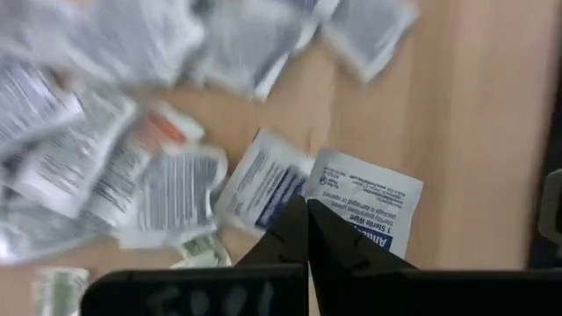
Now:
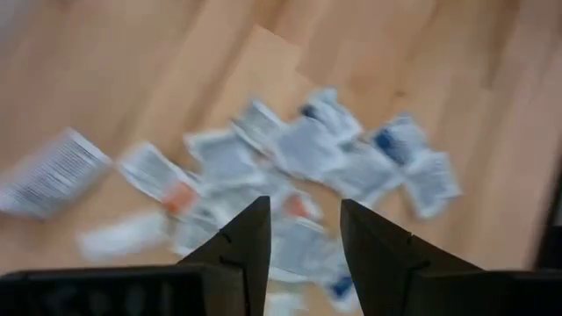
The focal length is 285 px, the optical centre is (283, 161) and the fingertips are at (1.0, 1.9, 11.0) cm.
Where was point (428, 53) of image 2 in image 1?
out of view
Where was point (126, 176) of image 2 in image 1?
out of view
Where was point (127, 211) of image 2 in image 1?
out of view
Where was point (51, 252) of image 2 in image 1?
out of view
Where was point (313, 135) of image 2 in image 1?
[138, 8]
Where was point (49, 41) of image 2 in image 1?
out of view
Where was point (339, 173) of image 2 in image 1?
[201, 53]
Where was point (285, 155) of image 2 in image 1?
[100, 61]
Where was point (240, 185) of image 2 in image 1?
[47, 131]
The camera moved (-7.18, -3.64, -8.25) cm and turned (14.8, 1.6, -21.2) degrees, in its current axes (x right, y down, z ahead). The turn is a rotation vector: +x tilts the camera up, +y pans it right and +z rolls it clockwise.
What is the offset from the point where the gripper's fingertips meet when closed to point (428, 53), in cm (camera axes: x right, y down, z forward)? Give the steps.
In image 1: out of view, so can't triangulate
Estimated depth ≈ 26.4 cm
Right of the camera = (x - centre x) * depth / focal length = (428 - 283) * 26.4 / 285 = 13.4 cm
Down from the camera = (y - centre y) * depth / focal length = (53 - 161) * 26.4 / 285 = -10.0 cm
From the fingertips = (right, down, depth) - fingertips = (13.4, -10.0, 26.4) - (1.0, 1.9, 11.0) = (12.4, -11.9, 15.4) cm
Is that point where the fingertips would close? no
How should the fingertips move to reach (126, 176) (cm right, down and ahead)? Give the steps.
In image 1: out of view, so can't triangulate
Estimated depth ≈ 20.0 cm
Right of the camera = (x - centre x) * depth / focal length = (126 - 283) * 20.0 / 285 = -11.0 cm
Down from the camera = (y - centre y) * depth / focal length = (176 - 161) * 20.0 / 285 = 1.1 cm
From the fingertips = (right, down, depth) - fingertips = (-11.0, 1.1, 20.0) - (1.0, 1.9, 11.0) = (-12.0, -0.8, 9.0) cm
Is that point where the fingertips would close? no
